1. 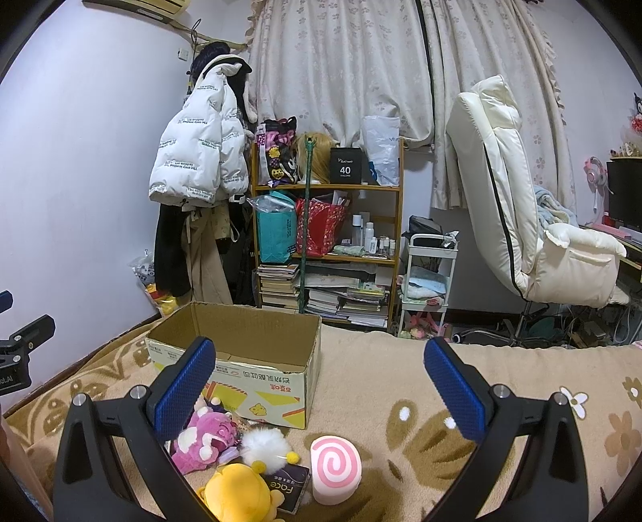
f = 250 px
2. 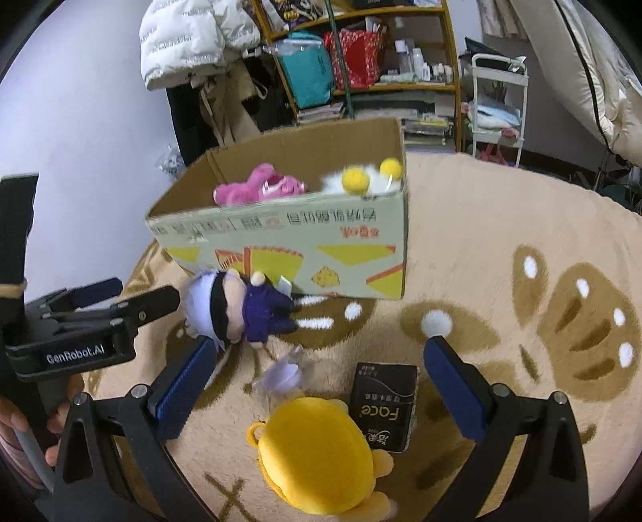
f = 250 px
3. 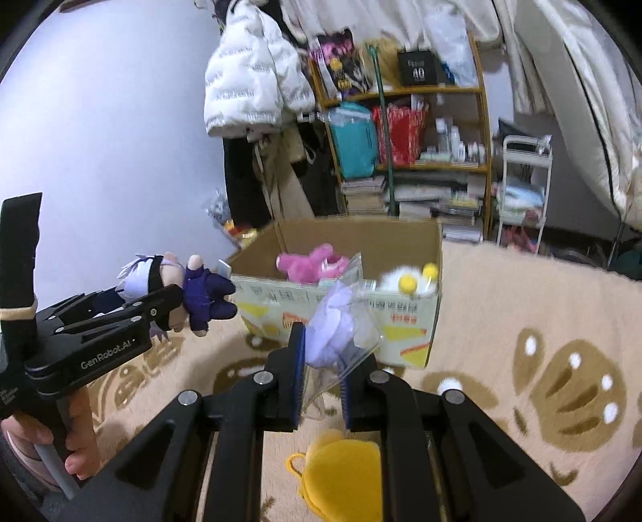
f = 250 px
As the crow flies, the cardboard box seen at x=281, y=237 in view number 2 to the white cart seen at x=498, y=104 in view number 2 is 98.5 cm.
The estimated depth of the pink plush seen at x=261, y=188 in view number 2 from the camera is 27.3 cm.
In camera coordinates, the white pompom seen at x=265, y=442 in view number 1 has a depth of 22.9 cm.
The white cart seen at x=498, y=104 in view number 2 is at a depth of 58.4 cm.
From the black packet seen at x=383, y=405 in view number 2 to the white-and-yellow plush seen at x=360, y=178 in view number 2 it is 14.5 cm.
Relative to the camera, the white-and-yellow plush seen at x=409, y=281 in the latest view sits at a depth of 19.1 cm.
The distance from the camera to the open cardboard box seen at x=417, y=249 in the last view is 31.4 cm.
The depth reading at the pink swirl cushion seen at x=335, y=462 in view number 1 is 20.2 cm.
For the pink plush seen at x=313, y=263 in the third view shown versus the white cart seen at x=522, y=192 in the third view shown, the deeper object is the white cart.
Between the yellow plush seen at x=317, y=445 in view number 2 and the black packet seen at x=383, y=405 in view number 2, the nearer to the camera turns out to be the yellow plush.
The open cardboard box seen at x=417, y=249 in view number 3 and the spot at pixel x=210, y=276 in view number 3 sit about 25.6 cm from each other.
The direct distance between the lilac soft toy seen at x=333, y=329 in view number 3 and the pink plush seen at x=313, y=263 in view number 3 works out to 25.4 cm.
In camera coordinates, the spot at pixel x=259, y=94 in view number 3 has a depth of 69.5 cm.
